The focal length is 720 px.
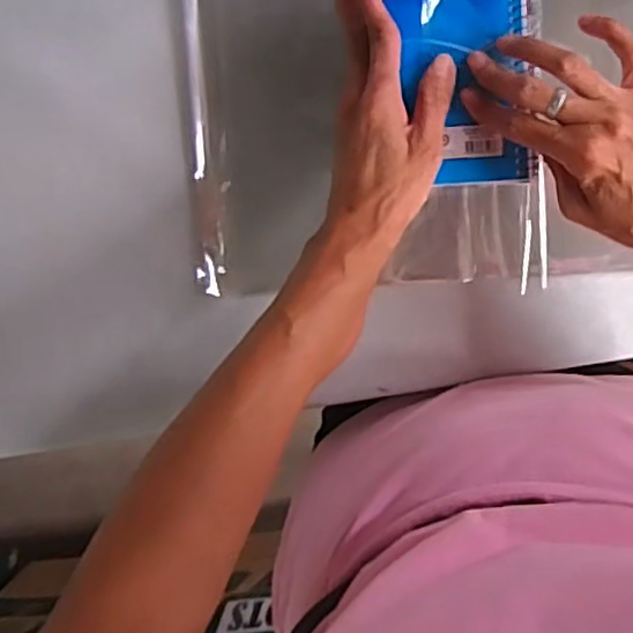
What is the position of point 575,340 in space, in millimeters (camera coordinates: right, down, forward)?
(179, 15, 483)

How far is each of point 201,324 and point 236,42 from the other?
19.1cm

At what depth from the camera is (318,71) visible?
47.2cm

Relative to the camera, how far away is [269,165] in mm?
487

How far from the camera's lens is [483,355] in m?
0.497

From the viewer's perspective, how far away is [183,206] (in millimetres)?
501

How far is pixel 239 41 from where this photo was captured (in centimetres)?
45.8

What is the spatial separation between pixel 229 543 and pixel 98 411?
19.3 cm

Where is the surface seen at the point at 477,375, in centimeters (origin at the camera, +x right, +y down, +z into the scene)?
(11.3, 3.8, 50.1)

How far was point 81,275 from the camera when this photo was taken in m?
0.525

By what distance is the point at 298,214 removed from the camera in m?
0.499

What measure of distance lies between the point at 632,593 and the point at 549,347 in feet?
0.874

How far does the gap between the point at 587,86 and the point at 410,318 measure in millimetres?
202

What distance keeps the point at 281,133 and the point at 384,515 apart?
0.819 ft

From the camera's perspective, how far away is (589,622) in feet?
0.770

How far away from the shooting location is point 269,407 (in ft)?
1.238

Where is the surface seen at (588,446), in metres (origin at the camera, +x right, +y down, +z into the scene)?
(0.141, 0.065, 0.370)
